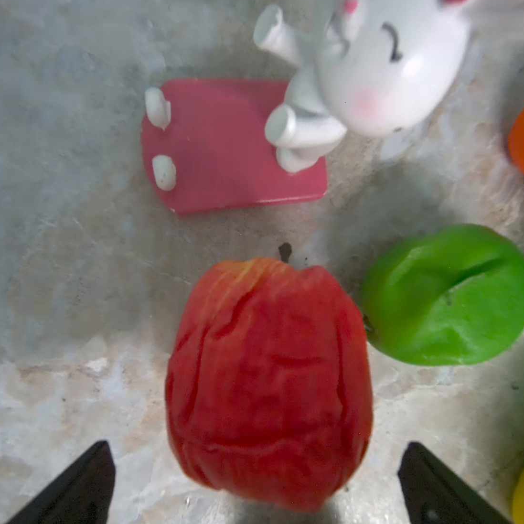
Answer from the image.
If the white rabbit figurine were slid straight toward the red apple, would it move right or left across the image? left
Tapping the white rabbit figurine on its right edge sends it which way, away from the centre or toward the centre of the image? toward the centre
